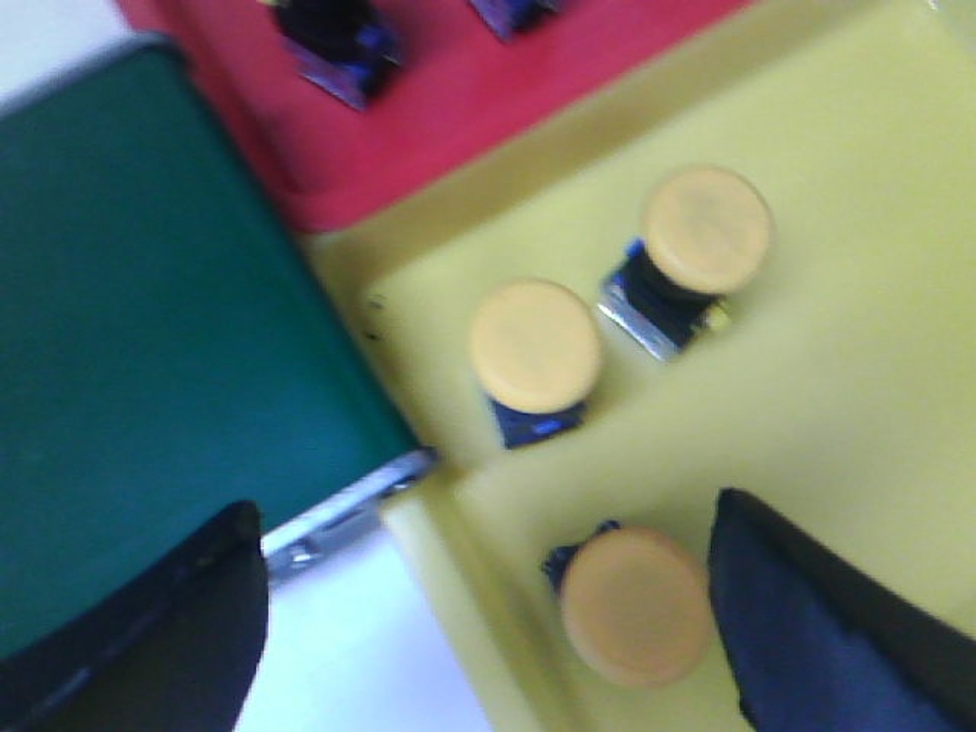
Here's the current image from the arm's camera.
Which side would I find the yellow tray at pixel column 828, row 404 on relative to my fingers, left or right?
right
Left or right of the claw is the red tray at pixel column 333, row 163?
left
Relative to the gripper, how far over to the left or right is the yellow-capped button at pixel column 537, row 354 in inches? Number only. Positive means right.
+0.4
Work out how far the yellow tray at pixel column 828, row 404 is from the camera's viewpoint. (Unit: inches) Number only.
11.0
